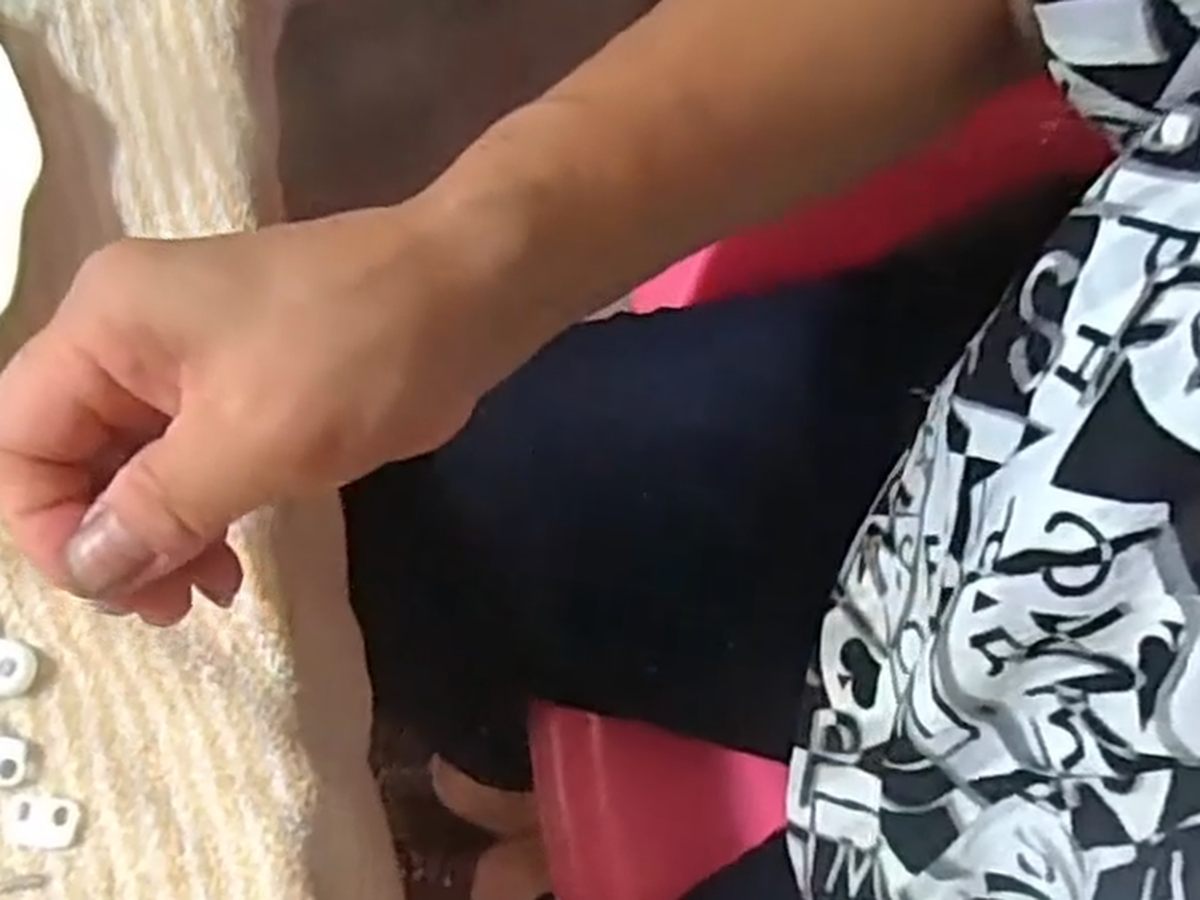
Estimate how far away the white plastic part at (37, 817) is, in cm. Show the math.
Opposite edges: (2, 816), (82, 816)
Actual size ≈ 2.1 cm
Size in the image = 82 - 2 = 80 px
Focal length ≈ 1060 px
Depth = focal length × actual size / size in the image = 1060 × 2.1 / 80 = 27.8 cm
